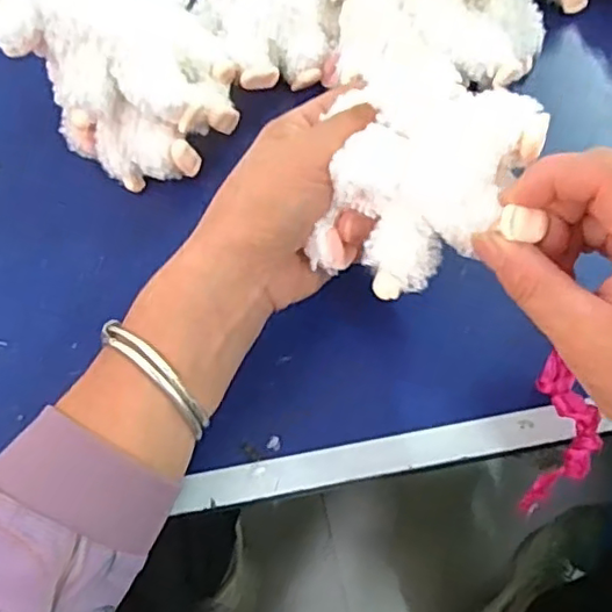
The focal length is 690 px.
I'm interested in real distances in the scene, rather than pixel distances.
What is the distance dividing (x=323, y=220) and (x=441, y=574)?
66.3 cm

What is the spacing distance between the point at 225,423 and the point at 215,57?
213 mm

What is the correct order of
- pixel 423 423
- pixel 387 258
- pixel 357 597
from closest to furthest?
pixel 387 258, pixel 423 423, pixel 357 597

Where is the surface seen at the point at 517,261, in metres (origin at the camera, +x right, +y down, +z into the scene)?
(0.084, -0.017, 0.271)

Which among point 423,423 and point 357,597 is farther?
point 357,597

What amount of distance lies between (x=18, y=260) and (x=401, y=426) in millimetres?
246

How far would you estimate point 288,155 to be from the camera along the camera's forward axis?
319mm

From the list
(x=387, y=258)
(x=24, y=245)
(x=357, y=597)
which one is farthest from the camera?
(x=357, y=597)

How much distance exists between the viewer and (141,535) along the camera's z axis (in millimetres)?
337

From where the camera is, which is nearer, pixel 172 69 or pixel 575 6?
pixel 172 69

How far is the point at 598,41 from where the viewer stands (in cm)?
44.6

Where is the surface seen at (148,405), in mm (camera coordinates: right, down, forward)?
(-70, 46, 312)

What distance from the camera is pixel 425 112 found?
303 millimetres

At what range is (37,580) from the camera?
0.963 ft

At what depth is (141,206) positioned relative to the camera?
0.432 metres

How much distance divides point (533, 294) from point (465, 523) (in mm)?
665

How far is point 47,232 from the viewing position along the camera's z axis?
42.9cm

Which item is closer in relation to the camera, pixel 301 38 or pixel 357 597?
pixel 301 38

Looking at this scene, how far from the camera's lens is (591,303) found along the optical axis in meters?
0.259

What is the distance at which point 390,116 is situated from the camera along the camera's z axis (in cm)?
30.9

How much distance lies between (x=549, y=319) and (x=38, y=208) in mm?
315

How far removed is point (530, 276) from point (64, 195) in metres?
0.293

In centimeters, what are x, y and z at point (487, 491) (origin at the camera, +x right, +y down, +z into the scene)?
(23.5, 24.1, 86.7)
